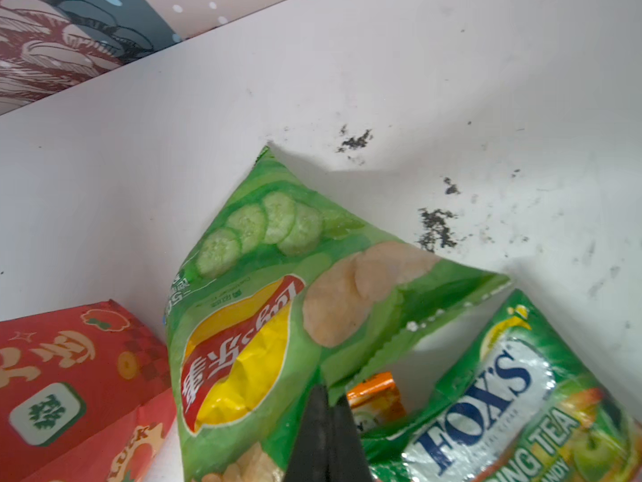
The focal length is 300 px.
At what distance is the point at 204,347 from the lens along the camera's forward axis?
6.44 inches

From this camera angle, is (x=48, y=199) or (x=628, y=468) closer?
(x=628, y=468)

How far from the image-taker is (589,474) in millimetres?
145

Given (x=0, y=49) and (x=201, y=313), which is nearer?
(x=201, y=313)

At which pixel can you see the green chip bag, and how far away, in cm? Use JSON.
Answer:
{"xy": [271, 298], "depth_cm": 16.6}

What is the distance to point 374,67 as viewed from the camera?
234mm

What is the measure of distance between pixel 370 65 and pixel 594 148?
0.16 m

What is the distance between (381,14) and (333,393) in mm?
262

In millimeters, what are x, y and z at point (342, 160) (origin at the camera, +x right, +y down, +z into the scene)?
(18, -61, 238)

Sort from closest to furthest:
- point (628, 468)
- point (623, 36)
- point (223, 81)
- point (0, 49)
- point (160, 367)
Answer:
point (628, 468) → point (623, 36) → point (160, 367) → point (223, 81) → point (0, 49)

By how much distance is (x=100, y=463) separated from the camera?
0.20m

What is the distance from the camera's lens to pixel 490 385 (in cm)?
17.0

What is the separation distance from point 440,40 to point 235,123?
0.18 meters

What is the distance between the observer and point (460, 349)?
7.92 inches

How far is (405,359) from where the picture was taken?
0.696ft

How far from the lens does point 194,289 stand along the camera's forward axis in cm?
21.5

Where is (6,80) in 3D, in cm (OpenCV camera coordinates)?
(-38.9, -18.6, 37.3)

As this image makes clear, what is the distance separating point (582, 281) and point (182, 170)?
327 millimetres
